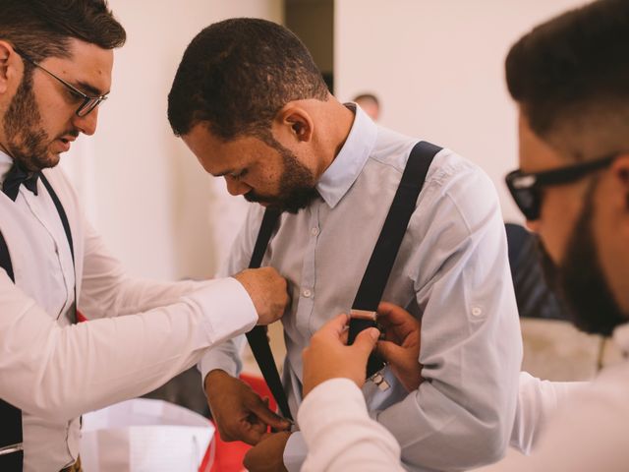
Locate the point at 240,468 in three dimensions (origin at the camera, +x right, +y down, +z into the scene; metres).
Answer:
(-0.24, 0.77, 1.83)

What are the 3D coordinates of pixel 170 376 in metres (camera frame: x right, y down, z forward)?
(-0.28, 0.27, 1.07)

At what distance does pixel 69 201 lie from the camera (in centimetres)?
144

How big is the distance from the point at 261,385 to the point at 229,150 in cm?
133

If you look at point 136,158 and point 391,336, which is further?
point 136,158

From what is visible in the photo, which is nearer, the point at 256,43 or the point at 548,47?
the point at 548,47

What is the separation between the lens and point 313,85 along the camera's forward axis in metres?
1.12

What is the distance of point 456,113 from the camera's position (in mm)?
4520

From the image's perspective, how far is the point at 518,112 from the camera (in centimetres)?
78

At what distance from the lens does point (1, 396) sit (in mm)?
1018

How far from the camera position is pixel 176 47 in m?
3.94

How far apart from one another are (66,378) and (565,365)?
3.52 metres

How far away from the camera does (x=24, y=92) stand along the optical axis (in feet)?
3.84

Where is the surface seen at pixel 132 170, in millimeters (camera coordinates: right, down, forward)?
(-1120, -401, 3410)

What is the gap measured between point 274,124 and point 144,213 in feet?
8.89

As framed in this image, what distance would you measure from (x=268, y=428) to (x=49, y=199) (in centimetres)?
77

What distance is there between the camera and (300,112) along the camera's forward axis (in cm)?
108

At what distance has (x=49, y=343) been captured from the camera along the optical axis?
3.26 ft

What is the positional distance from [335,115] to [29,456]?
0.97 metres

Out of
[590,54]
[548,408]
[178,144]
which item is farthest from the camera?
[178,144]

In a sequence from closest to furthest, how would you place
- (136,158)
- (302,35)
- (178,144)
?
(136,158)
(178,144)
(302,35)

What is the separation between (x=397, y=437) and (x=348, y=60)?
4048 mm

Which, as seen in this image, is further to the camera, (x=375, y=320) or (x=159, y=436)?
(x=159, y=436)
